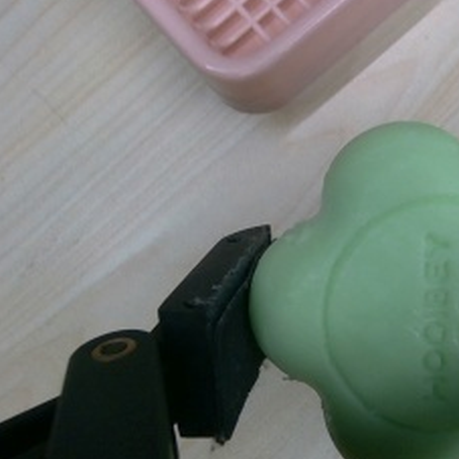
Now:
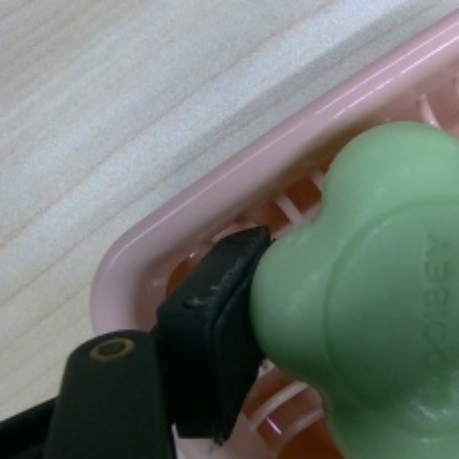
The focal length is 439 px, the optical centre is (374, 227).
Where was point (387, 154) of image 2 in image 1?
moved
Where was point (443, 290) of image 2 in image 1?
moved
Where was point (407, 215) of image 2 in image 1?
moved
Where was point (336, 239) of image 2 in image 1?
moved
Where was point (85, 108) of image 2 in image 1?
out of view
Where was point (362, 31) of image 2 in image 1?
out of view
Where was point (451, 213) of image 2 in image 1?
moved
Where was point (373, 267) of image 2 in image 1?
moved
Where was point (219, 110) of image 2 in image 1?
out of view
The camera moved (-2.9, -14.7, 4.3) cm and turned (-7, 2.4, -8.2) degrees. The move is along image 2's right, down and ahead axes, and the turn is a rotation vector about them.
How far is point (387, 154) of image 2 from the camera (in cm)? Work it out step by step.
Match in image 1: it moved, so can't triangulate
Depth ≈ 7.0 cm
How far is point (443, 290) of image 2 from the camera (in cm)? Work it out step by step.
Match in image 1: it moved, so can't triangulate
Depth ≈ 7.0 cm
